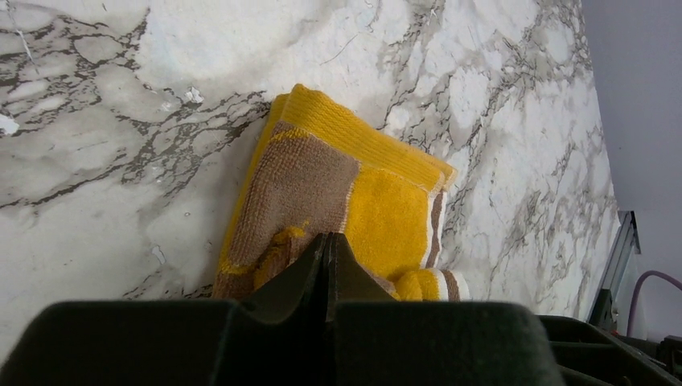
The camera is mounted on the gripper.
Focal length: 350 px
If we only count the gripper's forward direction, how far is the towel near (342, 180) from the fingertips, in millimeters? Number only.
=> 21
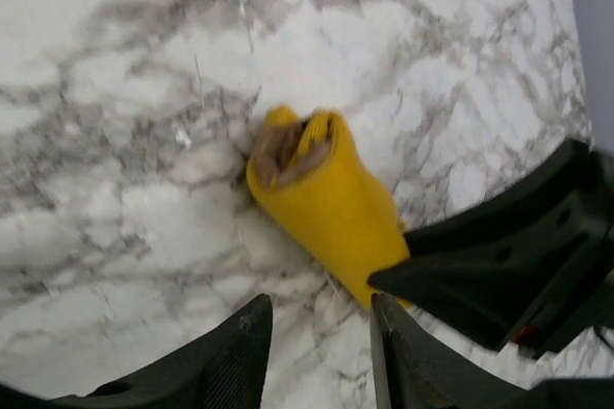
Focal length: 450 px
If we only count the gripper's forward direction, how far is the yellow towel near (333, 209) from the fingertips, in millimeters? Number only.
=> 67
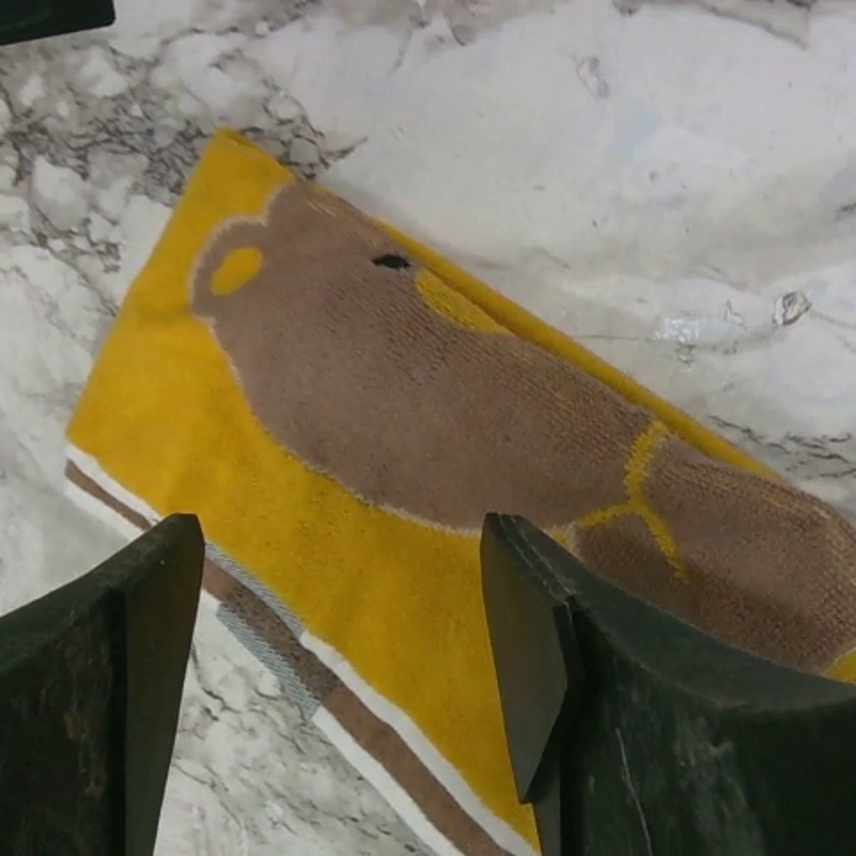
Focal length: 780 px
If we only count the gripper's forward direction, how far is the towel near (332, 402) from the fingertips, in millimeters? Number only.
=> 57
